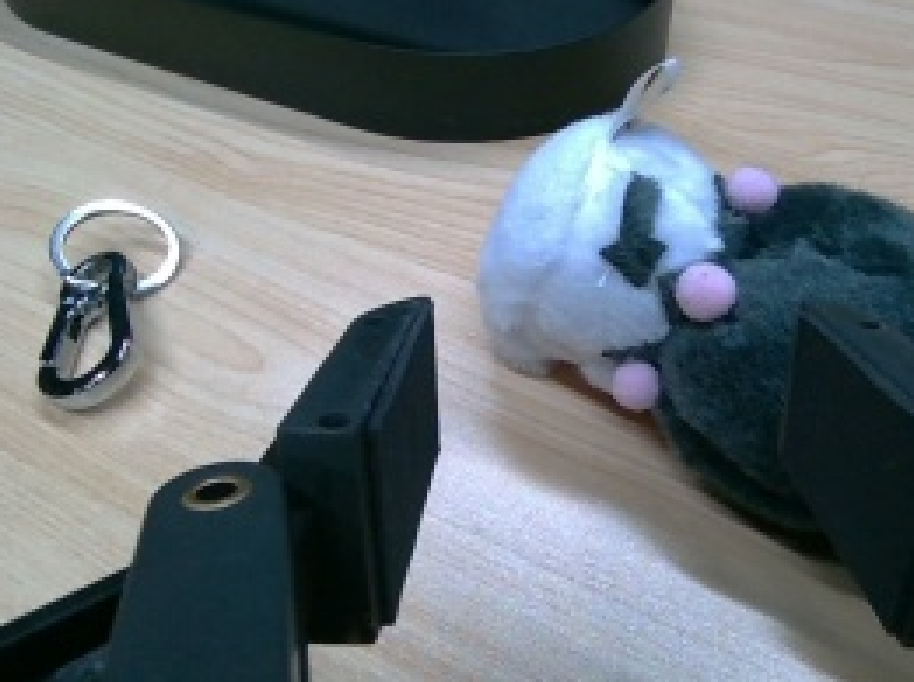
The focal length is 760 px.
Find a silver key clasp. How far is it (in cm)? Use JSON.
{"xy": [89, 323], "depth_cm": 18.0}
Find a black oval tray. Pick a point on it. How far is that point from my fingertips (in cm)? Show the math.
Where the fingertips would meet: at (608, 390), depth ~ 11.2 cm
Black oval tray: at (386, 92), depth ~ 23.4 cm
Ahead = object depth - fingertip depth = 23.4 - 11.2 = 12.2 cm
Right of the fingertips ~ -5.8 cm
Down from the fingertips ~ -8.3 cm
Distance = sqrt(ahead**2 + right**2 + down**2) = sqrt(12.2**2 + (-5.8)**2 + (-8.3)**2) = 15.9 cm
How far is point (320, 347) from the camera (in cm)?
18.1
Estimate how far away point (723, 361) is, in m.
0.134
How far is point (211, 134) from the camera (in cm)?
24.4
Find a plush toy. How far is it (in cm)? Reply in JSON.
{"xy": [828, 264], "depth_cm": 13.4}
